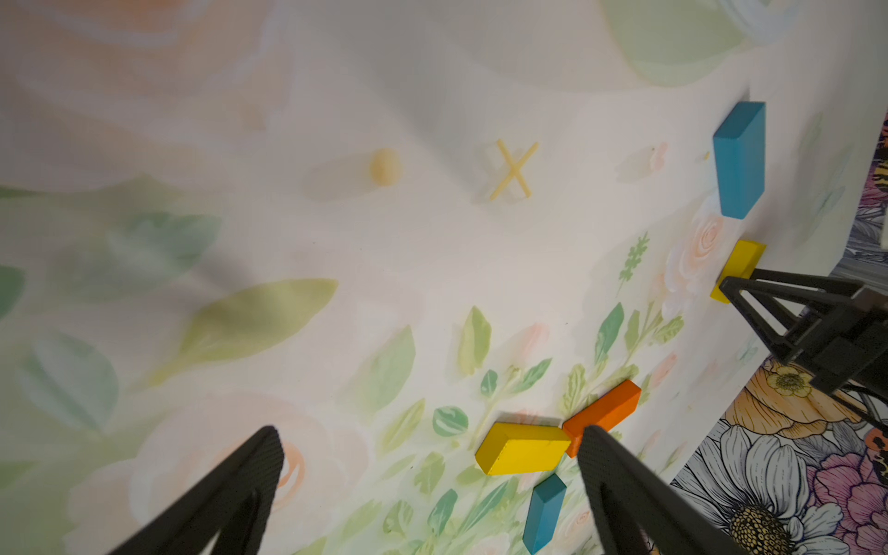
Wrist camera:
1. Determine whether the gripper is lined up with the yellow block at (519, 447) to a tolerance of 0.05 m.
no
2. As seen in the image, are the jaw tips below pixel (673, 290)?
Yes.
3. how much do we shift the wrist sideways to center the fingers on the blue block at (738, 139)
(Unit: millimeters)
201 mm right, roughly.
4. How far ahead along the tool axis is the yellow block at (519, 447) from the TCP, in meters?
0.078 m forward.
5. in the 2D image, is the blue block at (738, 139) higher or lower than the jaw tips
The blue block at (738, 139) is higher in the 2D image.
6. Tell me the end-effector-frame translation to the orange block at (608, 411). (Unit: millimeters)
Go 153 mm right, 140 mm down and 129 mm forward.
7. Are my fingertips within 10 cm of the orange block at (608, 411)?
no
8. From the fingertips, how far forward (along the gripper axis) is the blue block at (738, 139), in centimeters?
15.7 cm ahead.
